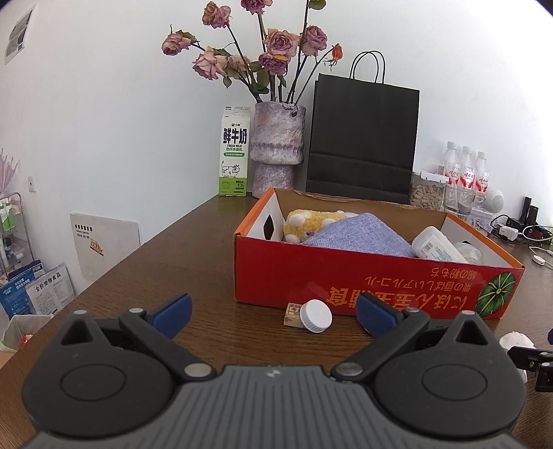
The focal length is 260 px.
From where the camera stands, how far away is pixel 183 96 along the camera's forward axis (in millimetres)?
675

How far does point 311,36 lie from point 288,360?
0.562 m

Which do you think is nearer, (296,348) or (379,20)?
(296,348)

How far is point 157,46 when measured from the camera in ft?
2.041

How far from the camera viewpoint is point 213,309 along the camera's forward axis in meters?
0.235

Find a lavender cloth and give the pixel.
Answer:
(359, 235)

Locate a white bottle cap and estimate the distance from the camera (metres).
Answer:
(315,316), 0.211 metres

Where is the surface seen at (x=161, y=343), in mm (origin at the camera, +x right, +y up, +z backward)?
(-35, -35, -69)

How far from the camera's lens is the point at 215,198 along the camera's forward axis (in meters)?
0.631

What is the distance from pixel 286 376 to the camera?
0.056 metres

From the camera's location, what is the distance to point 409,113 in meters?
0.502

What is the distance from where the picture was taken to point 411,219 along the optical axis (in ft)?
1.349

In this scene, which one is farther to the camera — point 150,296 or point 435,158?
point 435,158

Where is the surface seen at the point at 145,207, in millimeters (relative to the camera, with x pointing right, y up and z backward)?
(-449, 84, -818)

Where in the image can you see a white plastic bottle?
(437, 247)

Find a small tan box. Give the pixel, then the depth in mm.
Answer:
(293, 313), 220 mm

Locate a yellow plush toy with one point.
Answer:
[304,223]

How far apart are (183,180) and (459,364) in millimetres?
814

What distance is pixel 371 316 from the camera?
0.115m

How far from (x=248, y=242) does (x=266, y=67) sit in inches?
16.70

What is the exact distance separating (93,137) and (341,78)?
0.882 meters

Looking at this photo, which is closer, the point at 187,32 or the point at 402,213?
the point at 402,213
